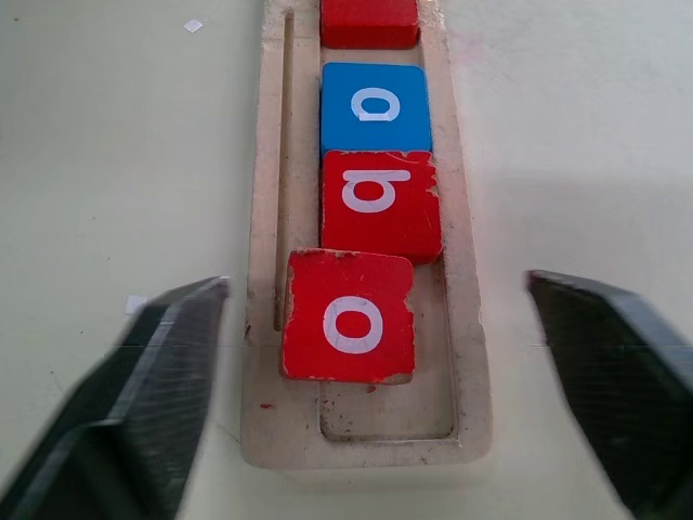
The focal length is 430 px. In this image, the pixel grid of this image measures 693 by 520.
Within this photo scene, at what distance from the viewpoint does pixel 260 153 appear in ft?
0.396

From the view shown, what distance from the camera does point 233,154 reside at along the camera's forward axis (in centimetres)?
12.5

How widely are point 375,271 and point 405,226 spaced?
0.052 ft

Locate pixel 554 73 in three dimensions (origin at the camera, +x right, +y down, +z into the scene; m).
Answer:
(0.069, -0.060, 0.137)

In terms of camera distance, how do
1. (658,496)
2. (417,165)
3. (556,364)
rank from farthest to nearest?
1. (417,165)
2. (556,364)
3. (658,496)

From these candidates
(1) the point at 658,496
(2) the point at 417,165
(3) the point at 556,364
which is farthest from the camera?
(2) the point at 417,165

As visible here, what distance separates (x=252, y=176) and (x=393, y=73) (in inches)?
2.07

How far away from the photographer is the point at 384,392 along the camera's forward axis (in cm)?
10.0

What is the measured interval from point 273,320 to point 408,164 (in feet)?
0.177

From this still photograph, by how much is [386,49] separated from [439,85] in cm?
2.4

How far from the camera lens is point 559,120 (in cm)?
13.0

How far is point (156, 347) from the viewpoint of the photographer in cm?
6.5

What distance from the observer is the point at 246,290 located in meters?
0.112

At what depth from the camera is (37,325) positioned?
0.359 ft

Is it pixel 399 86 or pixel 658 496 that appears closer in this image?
pixel 658 496

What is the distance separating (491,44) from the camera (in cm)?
14.0

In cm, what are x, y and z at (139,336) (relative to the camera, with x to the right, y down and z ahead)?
(-3.2, 1.2, 6.7)

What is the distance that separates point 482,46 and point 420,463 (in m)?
0.127

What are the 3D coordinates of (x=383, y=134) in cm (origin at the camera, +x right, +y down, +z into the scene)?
(1.2, -3.5, 11.9)

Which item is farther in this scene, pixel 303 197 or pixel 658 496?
pixel 303 197

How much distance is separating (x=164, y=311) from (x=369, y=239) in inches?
2.04

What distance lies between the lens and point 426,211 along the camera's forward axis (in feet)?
0.358
